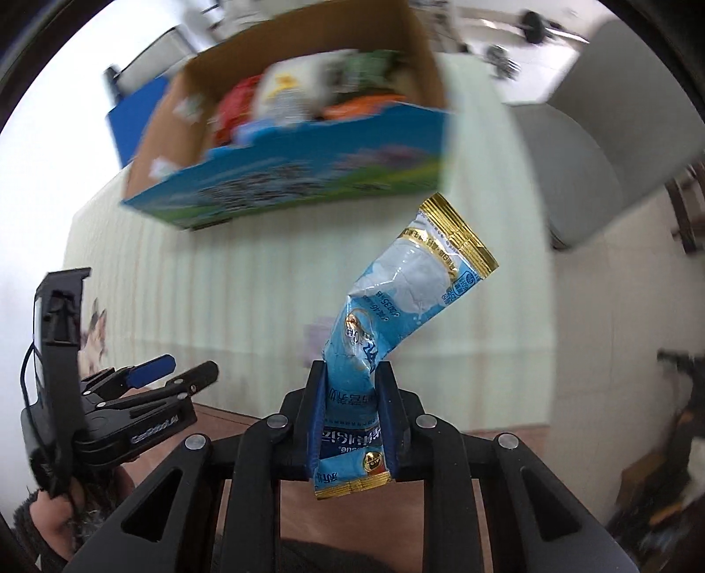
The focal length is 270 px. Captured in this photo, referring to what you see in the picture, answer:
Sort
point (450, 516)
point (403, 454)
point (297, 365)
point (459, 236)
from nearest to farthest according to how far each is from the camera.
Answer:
point (450, 516) < point (403, 454) < point (459, 236) < point (297, 365)

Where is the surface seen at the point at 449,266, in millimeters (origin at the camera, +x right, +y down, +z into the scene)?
(35, -10, 98)

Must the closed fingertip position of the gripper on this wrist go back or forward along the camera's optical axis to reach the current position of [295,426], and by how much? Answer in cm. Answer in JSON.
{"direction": "back", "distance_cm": 5.5}

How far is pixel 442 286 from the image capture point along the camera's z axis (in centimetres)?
9.9

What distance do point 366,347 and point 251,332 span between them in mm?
219

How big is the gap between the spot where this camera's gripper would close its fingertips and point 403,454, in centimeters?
6.7

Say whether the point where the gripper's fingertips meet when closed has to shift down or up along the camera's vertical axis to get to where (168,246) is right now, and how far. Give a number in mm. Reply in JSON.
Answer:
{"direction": "up", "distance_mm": 108}

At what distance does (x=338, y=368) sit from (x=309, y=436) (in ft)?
0.118

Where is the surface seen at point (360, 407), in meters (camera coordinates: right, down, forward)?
(0.002, 0.045, 0.103)

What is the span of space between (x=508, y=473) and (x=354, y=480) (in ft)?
0.248

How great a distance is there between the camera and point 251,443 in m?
0.063

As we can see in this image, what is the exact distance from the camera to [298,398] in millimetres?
96

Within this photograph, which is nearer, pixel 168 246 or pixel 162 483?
pixel 162 483

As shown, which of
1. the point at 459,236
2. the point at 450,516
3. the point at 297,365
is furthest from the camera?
the point at 297,365

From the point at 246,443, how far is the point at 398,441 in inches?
1.64

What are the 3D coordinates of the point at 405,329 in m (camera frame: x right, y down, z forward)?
(0.019, 0.013, 0.104)

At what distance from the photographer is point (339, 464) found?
10.2cm

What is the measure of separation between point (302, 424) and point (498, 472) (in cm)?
5.8

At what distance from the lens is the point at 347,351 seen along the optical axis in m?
0.102

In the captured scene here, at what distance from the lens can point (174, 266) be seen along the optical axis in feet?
1.068

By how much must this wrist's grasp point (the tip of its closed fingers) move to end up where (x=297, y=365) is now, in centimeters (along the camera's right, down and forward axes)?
(-6.0, 3.5, 13.8)

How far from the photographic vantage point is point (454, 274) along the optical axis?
3.85 inches

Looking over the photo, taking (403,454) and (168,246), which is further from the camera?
(168,246)

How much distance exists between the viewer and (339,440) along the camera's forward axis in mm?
105

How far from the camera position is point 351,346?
102 mm

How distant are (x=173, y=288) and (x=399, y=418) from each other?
0.368m

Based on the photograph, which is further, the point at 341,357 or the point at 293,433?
the point at 341,357
